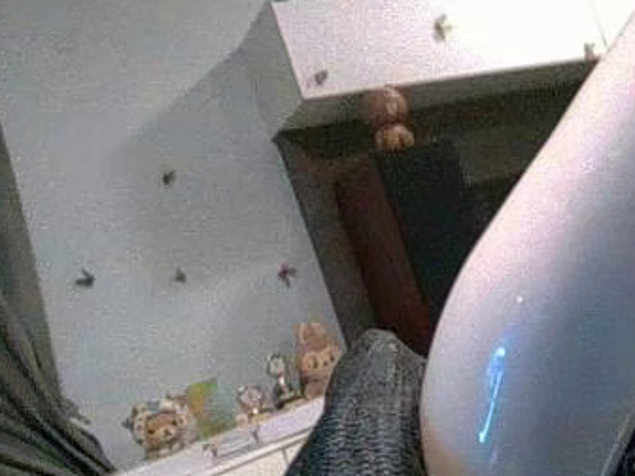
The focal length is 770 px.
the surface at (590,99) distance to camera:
70 mm
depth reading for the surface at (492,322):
67 mm
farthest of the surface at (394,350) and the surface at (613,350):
the surface at (394,350)
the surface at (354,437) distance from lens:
69 mm
